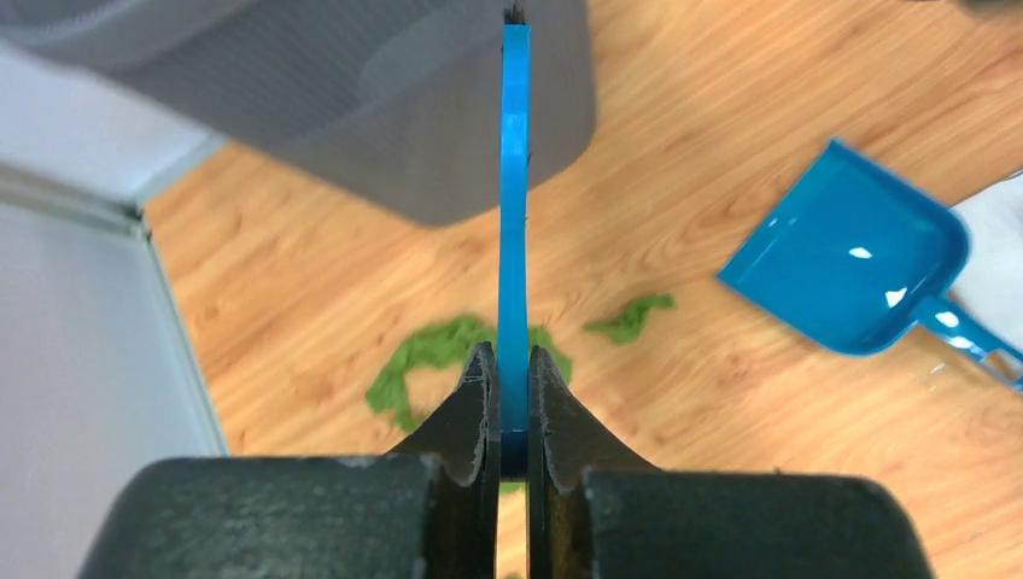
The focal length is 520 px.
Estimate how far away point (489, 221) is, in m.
0.438
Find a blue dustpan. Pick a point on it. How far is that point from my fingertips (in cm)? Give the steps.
Where the fingertips would meet: at (515, 355), depth ~ 14.9 cm
Blue dustpan: at (851, 259), depth ~ 36.0 cm
Ahead = object depth - fingertip depth = 36.0 - 14.9 = 21.1 cm
Right of the fingertips ~ 23.1 cm
Down from the fingertips ~ -4.2 cm
Straight-line distance = sqrt(ahead**2 + right**2 + down**2) = sqrt(21.1**2 + 23.1**2 + (-4.2)**2) = 31.6 cm
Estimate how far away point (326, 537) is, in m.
0.030
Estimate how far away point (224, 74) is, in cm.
19.7
